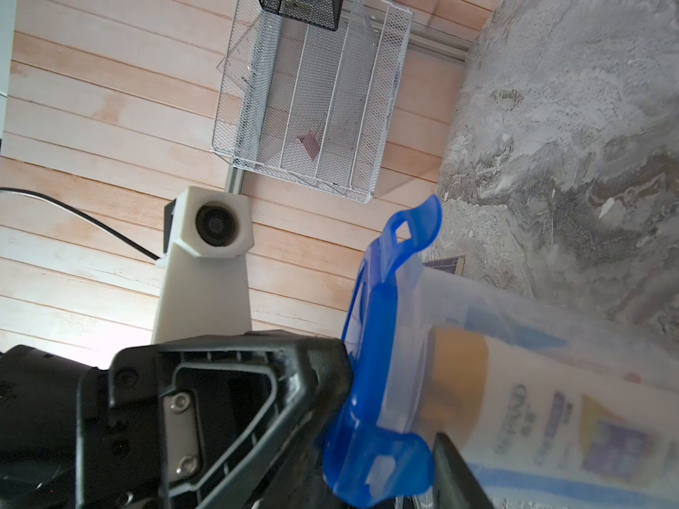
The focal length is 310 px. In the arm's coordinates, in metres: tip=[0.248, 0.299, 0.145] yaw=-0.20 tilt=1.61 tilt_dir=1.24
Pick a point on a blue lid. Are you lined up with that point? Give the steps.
Blue lid: pixel (372, 366)
Going straight down, the gripper lands at: (377, 452)
Gap right in the picture ≈ 0.026 m
Gap up in the picture ≈ 0.001 m
Picture right, in the arm's axes = (cos(yaw), sin(yaw)) = (cos(-0.20), sin(-0.20)) = (0.980, -0.199)
Picture up, in the arm's axes = (-sin(yaw), cos(yaw)) = (0.199, 0.980)
Move = gap right * picture right + gap up * picture up = 0.026 * (0.980, -0.199) + 0.001 * (0.199, 0.980) = (0.026, -0.004) m
Goal = tip + move = (0.248, 0.299) + (0.026, -0.004) = (0.274, 0.295) m
Distance to move = sqrt(0.026^2 + (-0.004)^2) = 0.026 m
Lined up (within 0.02 m)? 0.026 >= 0.02, so no
